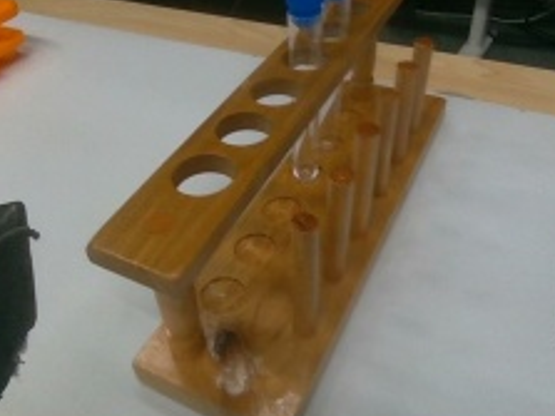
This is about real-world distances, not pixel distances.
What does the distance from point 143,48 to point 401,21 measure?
64.83 inches

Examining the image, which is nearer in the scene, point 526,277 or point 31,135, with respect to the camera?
point 526,277

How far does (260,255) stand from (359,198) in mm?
53

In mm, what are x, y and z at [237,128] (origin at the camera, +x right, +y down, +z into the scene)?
(-16, -32, 218)

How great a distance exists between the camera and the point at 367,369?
0.737 feet

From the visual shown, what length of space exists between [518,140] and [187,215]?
0.785 ft

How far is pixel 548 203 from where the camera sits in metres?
0.292

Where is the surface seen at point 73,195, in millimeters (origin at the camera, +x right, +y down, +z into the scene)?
(-122, -7, 315)

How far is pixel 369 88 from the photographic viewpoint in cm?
34.1

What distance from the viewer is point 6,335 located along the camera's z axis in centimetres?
7.6

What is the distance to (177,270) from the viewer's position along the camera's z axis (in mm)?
156

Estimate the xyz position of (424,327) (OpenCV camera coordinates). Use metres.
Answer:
(0.063, 0.051, 0.239)

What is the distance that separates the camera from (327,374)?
22.4cm

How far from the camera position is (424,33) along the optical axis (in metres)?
1.832

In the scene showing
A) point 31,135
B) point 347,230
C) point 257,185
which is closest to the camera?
point 257,185

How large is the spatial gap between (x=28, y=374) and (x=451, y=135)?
0.268 m

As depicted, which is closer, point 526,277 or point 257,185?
point 257,185

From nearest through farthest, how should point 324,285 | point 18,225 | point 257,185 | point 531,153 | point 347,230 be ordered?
point 18,225, point 257,185, point 347,230, point 324,285, point 531,153

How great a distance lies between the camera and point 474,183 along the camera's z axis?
0.306m

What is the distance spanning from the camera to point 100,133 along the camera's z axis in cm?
36.2

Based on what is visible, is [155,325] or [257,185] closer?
[257,185]

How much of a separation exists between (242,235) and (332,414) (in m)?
0.092

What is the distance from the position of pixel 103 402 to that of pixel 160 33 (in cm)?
39.8
